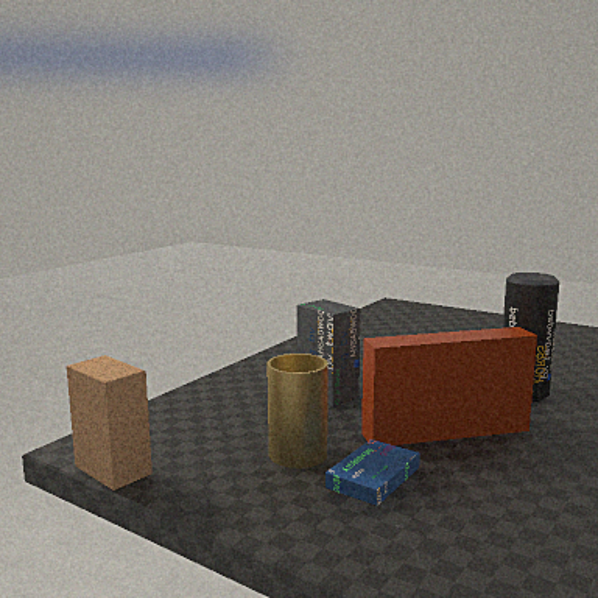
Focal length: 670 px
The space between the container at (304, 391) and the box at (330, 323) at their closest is 90 mm.
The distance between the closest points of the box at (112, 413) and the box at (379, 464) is 150 mm.
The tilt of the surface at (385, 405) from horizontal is 90°.
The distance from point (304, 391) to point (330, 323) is 144 mm.
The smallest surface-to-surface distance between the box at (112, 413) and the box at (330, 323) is 221 mm.
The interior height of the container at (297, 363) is 86 mm.
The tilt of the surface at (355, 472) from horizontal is 1°.
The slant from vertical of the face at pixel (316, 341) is 0°.
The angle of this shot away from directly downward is 76°.
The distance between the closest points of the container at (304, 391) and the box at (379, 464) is 26 mm.
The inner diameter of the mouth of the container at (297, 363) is 49 mm.
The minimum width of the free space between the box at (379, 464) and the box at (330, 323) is 112 mm.
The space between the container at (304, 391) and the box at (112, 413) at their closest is 105 mm.
